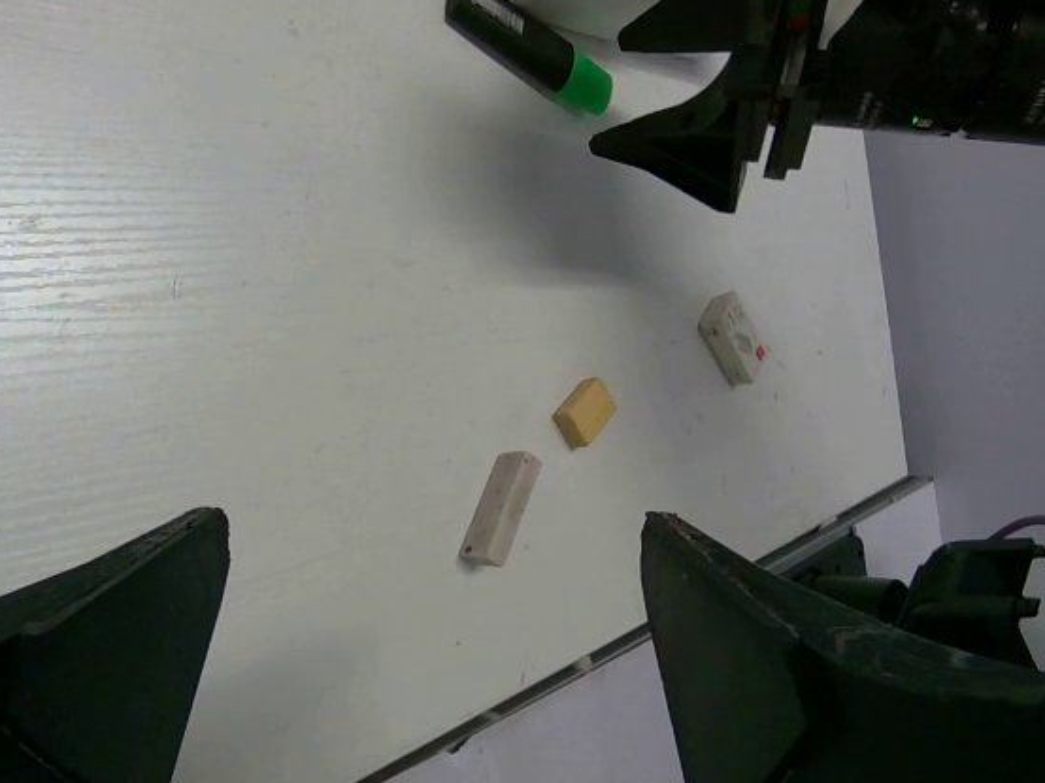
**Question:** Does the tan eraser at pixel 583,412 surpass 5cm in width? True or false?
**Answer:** False

